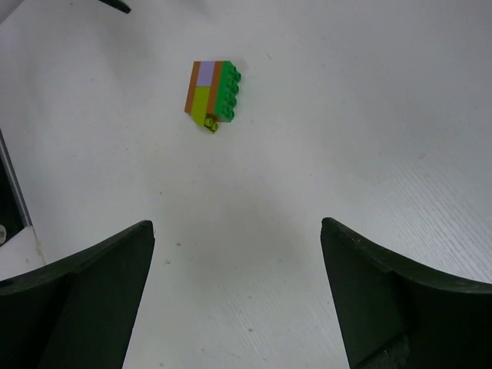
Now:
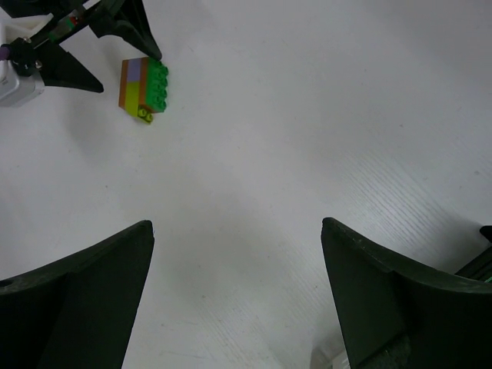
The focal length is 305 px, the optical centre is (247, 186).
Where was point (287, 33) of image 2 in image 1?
[384, 50]
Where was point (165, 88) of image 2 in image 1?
[235, 97]
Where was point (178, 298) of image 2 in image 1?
[223, 326]
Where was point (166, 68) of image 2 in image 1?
[239, 75]
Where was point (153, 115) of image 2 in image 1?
[218, 124]
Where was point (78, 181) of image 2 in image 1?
[132, 182]
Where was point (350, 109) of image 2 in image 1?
[451, 151]
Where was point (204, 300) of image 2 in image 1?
[251, 334]
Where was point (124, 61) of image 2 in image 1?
[195, 63]
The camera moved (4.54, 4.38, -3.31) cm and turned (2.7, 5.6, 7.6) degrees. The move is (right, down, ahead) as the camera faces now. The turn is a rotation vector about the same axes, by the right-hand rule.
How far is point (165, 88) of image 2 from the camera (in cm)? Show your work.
Same point in image 1: (235, 97)
Lens distortion: small
Corrected for the turn = (235, 97) rotated by (-2.7, -5.6, -7.6) degrees = (195, 116)
Parallax in x = 195 - 165 = 30 px
Pixels from centre = 195 - 247 = -52 px
Depth = (focal length × move right - pixels from centre × move ahead) / parallax = (305 × 4.54 - (-52) × (-3.31)) / 30 = (1384.7 - 172.12) / 30 = 1212.58 / 30 = 40.4 cm
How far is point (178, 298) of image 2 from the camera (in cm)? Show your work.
Same point in image 1: (223, 326)
Lens distortion: small
Corrected for the turn = (223, 326) rotated by (-2.7, -5.6, -7.6) degrees = (212, 349)
Parallax in y = 349 - 298 = 51 px
Pixels from centre = 349 - 186 = 163 px
Depth = (focal length × move down - pixels from centre × move ahead) / parallax = (305 × 4.38 - 163 × (-3.31)) / 51 = (1335.9 - (-539.53)) / 51 = 1875.43 / 51 = 36.8 cm
